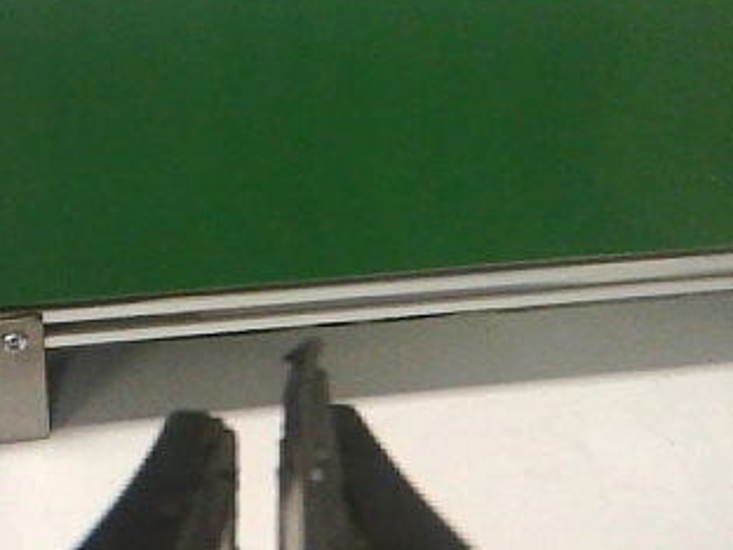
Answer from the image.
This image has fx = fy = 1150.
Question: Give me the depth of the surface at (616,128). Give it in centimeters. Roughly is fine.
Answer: 40 centimeters

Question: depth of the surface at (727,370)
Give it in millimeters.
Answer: 433 millimeters

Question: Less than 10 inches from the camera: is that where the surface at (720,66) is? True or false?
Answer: False

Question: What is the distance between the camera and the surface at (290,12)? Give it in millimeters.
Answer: 415 millimeters

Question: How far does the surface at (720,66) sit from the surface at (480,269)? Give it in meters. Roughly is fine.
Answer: 0.14 meters

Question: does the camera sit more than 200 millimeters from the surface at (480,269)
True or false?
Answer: True

